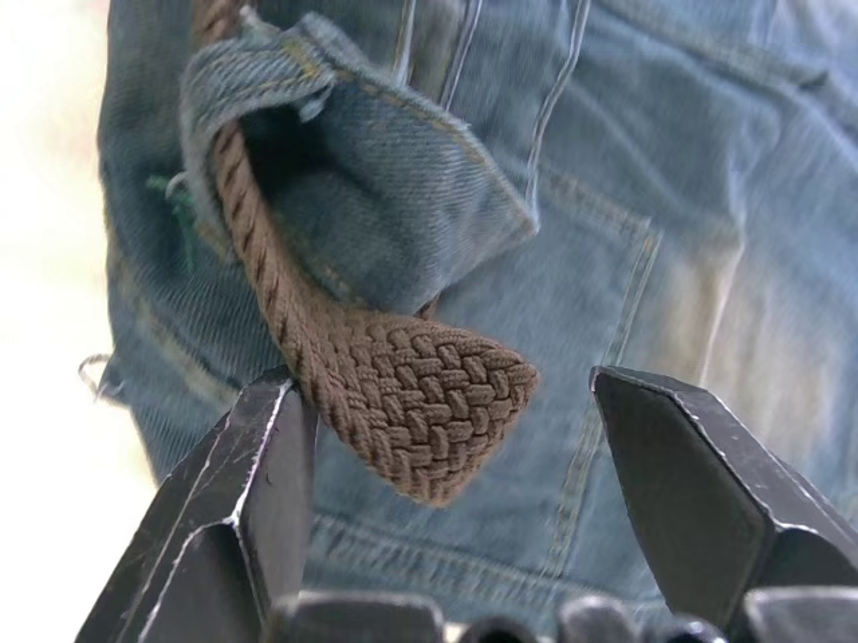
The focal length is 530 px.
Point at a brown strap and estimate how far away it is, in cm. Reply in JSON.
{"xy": [418, 394], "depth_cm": 9.3}
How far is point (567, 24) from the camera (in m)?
0.18
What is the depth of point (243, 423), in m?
0.07
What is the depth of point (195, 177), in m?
0.08
